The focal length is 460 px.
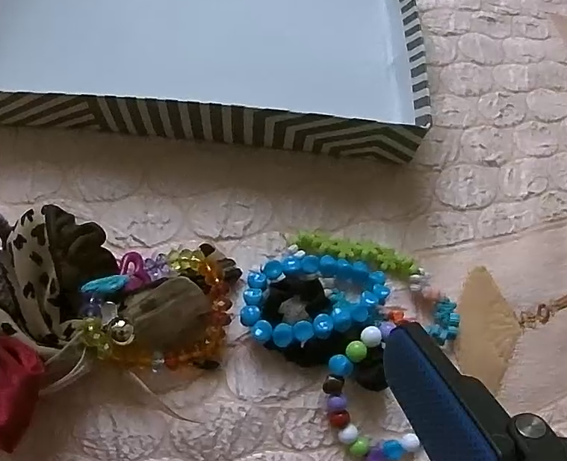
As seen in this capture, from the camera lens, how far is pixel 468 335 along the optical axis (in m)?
0.223

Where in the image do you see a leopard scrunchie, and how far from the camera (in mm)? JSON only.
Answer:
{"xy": [38, 270], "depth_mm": 169}

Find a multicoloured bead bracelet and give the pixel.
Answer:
(358, 413)

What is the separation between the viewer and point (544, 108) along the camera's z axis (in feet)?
0.953

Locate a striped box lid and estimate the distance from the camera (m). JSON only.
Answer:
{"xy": [150, 117], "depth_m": 0.227}

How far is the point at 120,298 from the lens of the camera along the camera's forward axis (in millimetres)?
197

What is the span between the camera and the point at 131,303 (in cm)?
19.5

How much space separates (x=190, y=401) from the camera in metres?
0.197

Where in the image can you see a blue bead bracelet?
(317, 303)

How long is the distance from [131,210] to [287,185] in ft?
0.274

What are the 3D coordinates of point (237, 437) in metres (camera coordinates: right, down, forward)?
(-0.017, 0.094, 0.194)

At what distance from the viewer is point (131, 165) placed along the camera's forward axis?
0.241m

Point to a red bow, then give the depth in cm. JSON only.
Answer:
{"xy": [2, 394], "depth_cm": 14.9}

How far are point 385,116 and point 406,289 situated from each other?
0.104 meters

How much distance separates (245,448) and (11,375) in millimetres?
106

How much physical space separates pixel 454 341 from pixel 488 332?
0.022 m

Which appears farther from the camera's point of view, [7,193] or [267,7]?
[267,7]

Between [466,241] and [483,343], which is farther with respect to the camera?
[466,241]

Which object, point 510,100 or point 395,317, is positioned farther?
point 510,100

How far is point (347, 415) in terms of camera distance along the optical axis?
7.72 inches

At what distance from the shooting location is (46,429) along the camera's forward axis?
0.603ft

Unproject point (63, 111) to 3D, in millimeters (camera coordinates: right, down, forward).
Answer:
(-118, -65, 225)
